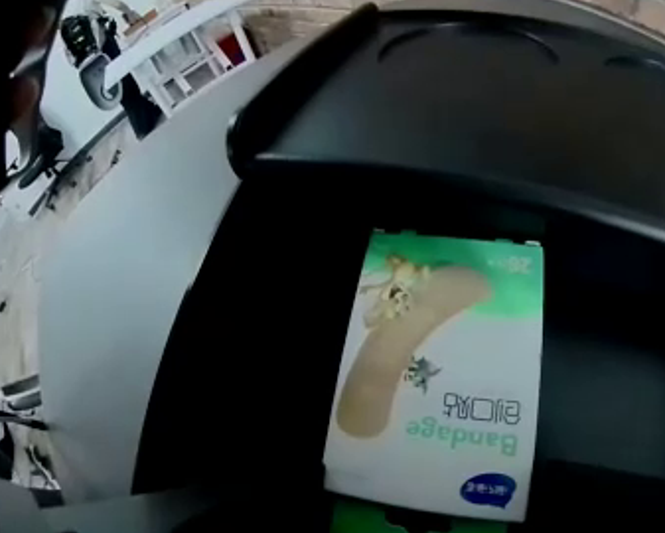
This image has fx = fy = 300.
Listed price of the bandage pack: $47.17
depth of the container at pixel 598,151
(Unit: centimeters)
6.8 centimetres
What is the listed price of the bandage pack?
$47.17
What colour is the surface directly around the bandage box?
Black
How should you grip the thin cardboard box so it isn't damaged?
Gently, without crushing it
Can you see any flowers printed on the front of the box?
Yes, pale flowers
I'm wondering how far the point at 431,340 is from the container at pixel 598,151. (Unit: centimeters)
8.3 centimetres
